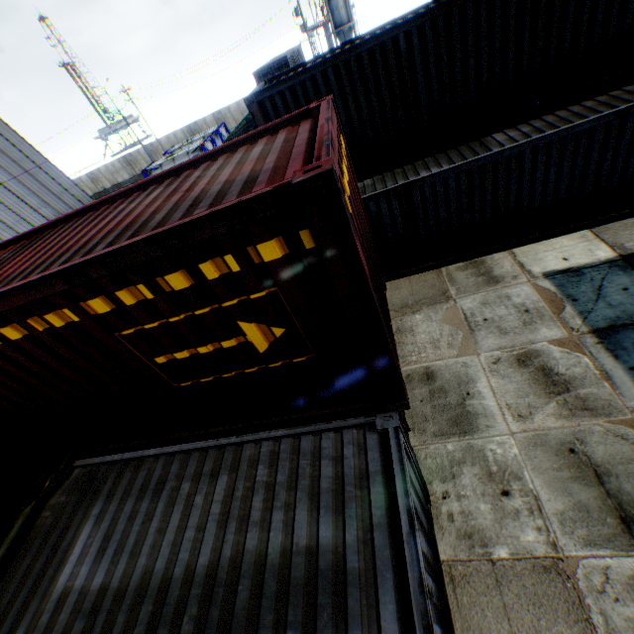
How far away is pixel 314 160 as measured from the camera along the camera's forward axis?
2.25 metres

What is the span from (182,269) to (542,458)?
6564mm

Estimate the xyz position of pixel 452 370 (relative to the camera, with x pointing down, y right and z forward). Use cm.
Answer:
(126, 316, 740)

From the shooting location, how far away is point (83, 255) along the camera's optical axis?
10.5ft

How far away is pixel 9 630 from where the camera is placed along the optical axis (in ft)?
12.7

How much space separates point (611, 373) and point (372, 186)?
7.05 meters

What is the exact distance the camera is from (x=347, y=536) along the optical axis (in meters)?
3.30

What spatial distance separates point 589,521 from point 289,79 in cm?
1085

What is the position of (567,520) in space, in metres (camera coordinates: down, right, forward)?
(3.17, 3.89, 4.93)

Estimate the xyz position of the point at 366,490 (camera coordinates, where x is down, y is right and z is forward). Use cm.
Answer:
(195, 55, 356)

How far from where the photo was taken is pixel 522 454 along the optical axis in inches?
226

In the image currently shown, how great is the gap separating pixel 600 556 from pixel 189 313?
21.3ft

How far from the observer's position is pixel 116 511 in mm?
4543

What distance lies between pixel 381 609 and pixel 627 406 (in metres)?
5.84

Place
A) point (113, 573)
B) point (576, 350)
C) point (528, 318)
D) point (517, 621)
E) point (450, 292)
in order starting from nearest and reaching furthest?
point (113, 573), point (517, 621), point (576, 350), point (528, 318), point (450, 292)

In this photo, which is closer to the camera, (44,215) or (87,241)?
(87,241)

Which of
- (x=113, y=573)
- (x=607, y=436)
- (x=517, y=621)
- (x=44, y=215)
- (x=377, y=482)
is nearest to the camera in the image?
(x=377, y=482)

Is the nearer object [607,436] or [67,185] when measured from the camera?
[607,436]

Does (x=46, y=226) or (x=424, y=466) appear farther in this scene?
(x=424, y=466)

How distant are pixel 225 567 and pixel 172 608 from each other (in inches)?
25.9

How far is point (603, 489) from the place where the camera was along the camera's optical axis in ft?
16.5

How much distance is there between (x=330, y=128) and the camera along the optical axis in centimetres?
275

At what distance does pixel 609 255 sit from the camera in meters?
8.09
